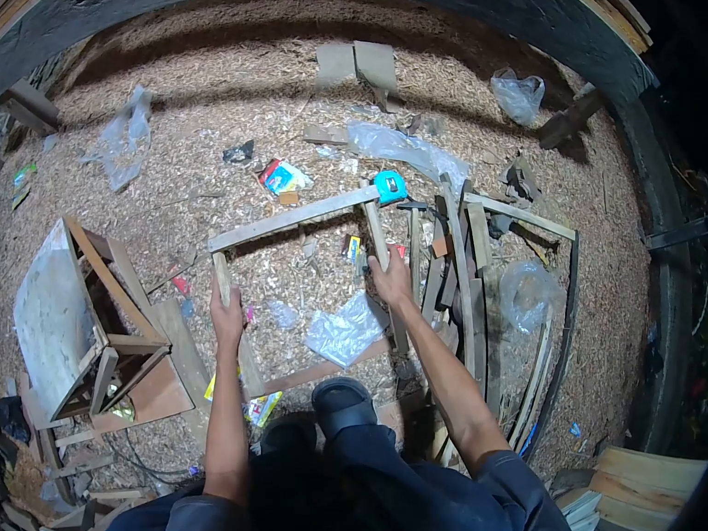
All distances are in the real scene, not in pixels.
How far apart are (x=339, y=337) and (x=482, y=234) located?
1.315 ft

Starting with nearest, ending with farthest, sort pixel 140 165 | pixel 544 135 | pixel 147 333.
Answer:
1. pixel 147 333
2. pixel 140 165
3. pixel 544 135

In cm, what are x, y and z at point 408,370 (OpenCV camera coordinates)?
(12.7, 23.5, 60.6)

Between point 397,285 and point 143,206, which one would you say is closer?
point 397,285

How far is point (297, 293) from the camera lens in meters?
0.594

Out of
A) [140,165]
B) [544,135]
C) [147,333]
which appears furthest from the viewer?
[544,135]

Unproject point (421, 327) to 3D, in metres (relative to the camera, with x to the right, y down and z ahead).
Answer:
(0.112, 0.100, 0.452)

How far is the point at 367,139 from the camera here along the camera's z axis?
2.238 feet

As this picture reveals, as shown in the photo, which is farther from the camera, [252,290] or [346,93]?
[346,93]

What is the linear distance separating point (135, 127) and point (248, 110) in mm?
337

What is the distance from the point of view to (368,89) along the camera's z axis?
66.5cm

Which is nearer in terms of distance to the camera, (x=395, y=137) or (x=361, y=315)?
(x=361, y=315)

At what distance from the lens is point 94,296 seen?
510mm

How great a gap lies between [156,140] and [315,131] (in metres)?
0.444

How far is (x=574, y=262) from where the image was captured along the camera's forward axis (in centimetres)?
71.2

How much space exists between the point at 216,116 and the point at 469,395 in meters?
0.827

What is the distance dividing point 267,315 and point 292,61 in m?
0.676

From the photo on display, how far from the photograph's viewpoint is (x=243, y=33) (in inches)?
22.98

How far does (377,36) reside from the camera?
2.067 feet

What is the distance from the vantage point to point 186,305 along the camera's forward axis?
55.7 cm

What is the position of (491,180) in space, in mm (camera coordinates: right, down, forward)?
(396, -236, 718)

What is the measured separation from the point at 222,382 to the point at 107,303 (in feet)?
1.450

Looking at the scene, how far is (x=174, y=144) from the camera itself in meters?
0.576
